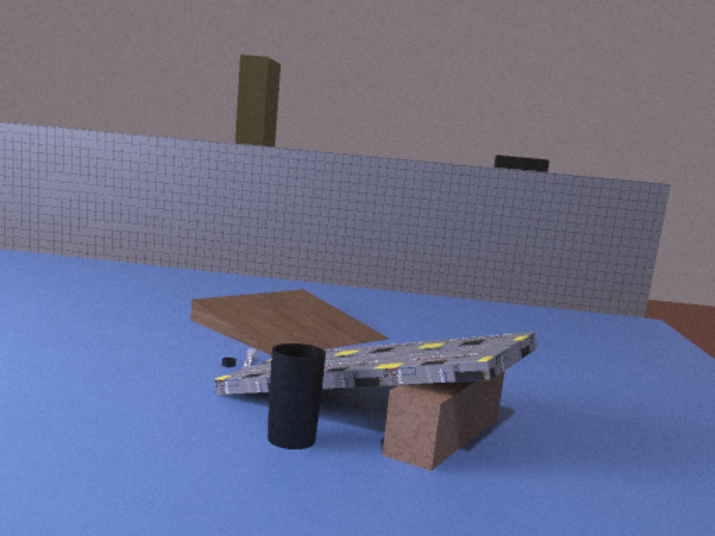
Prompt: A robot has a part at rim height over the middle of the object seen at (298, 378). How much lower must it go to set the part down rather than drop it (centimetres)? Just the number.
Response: 5.0

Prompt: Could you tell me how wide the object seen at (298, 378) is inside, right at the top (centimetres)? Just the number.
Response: 2.6

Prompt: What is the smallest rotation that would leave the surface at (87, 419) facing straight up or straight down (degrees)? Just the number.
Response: 0

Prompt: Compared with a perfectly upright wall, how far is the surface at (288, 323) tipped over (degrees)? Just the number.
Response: 81

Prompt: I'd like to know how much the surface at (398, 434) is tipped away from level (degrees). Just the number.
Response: 90

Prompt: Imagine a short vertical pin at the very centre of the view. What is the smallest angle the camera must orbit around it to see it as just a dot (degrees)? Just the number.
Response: 80

